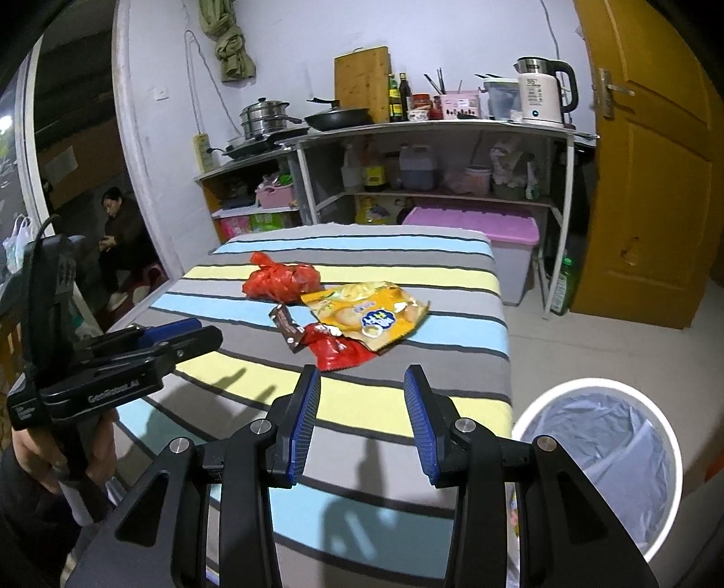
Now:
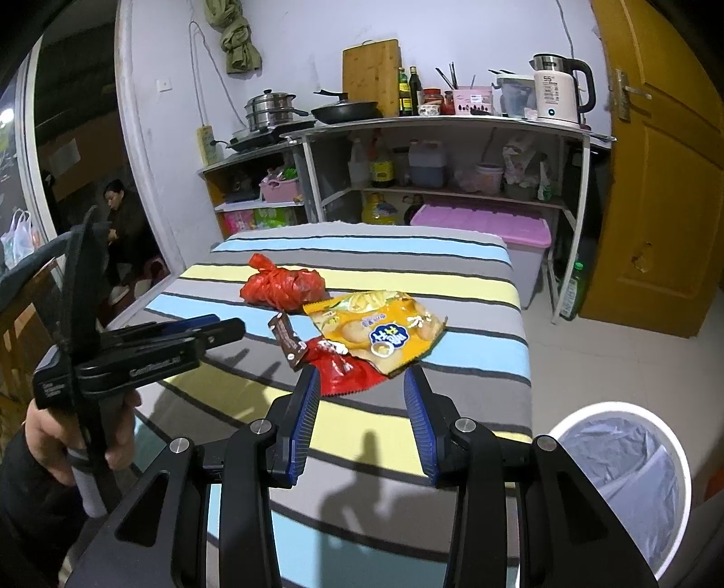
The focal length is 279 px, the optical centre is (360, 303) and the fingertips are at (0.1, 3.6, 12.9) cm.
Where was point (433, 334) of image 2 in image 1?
[417, 316]
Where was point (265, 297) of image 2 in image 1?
[266, 291]
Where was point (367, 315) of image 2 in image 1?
[358, 303]
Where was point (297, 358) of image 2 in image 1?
[296, 340]
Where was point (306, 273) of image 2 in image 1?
[303, 267]
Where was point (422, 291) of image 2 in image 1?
[409, 282]
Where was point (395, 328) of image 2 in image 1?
[384, 313]
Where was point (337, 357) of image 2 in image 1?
[332, 338]
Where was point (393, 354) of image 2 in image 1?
[382, 335]
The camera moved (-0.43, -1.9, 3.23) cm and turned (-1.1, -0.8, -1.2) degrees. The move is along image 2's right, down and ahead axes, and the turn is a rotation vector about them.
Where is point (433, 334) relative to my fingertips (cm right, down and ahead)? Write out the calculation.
Match in image 1: (417, 316)
Lens distortion: small
With the camera's turn undone = (417, 316) rotated by (1.1, 0.8, 1.2) degrees = (421, 312)
Shift in y = 312 - 334 = -22 px
Pixels from centre = 312 - 303 = 9 px
Depth = (focal length * move down - pixels from centre * move ahead) / shift = (279 * (-1.9) - 9 * 3.23) / (-22) = (-530.1 - 29.07) / (-22) = -559.17 / (-22) = 25.4 cm
Right of the camera: about 6.8 cm
Down from the camera: about 2.9 cm
From the fingertips = (right, down, depth) - fingertips = (6.8, 2.9, 25.4) - (0.1, 3.6, 12.9) = (6.7, -0.7, 12.5) cm
If I closed now, would that point be between the fingertips? no
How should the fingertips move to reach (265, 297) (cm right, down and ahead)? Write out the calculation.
Match in image 1: (266, 291)
Lens distortion: too large to triangulate
Estimated depth: about 32.5 cm
Right of the camera: about -11.5 cm
Down from the camera: about -0.7 cm
From the fingertips = (right, down, depth) - fingertips = (-11.5, -0.7, 32.5) - (0.1, 3.6, 12.9) = (-11.6, -4.3, 19.6) cm
If I closed now, would that point be between the fingertips? no
